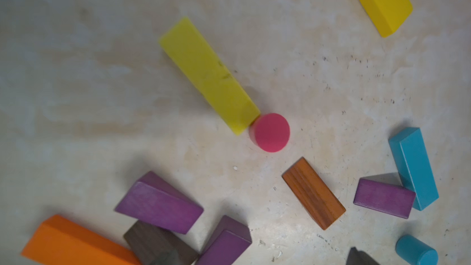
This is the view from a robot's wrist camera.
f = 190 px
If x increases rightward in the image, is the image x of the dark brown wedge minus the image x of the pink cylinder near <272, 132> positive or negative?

negative

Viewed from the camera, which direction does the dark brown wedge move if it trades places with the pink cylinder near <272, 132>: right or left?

right

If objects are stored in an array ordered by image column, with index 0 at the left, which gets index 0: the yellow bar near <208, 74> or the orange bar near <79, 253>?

the orange bar

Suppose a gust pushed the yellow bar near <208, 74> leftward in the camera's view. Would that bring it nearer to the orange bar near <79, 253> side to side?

yes

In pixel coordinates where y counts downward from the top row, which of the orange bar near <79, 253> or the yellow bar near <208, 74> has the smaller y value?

the yellow bar

